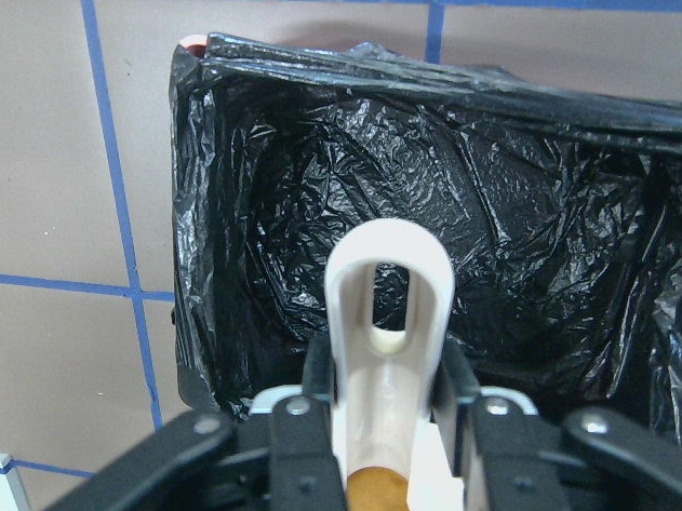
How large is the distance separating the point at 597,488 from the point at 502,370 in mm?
310

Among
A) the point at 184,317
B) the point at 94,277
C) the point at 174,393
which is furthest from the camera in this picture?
the point at 174,393

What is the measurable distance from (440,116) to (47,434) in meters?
0.52

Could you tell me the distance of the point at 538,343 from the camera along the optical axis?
0.39 meters

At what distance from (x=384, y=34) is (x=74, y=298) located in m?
0.35

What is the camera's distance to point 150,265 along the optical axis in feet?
1.41

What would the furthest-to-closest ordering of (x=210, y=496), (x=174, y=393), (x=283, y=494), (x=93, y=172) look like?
(x=174, y=393) > (x=93, y=172) > (x=210, y=496) > (x=283, y=494)

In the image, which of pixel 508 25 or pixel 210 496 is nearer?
pixel 210 496

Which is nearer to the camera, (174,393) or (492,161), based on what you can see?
(492,161)

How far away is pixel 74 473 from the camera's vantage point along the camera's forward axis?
0.55 metres

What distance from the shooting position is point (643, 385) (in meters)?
0.35

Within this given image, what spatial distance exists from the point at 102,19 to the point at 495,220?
31.3cm

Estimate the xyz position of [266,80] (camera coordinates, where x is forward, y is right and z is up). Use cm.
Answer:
(24.2, -3.6, 8.5)

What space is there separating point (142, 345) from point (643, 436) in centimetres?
44.6

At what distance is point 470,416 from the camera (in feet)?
0.35

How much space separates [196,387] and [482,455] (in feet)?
0.87

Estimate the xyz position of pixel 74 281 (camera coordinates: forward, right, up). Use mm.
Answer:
(449, -239, -23)

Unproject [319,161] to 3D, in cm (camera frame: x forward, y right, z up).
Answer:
(35.9, -1.6, 6.8)

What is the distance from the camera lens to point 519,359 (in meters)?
0.39

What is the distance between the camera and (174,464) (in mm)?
89

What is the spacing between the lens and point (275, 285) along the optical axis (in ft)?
1.32

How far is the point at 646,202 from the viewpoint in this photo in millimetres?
333

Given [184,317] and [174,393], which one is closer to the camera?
[184,317]
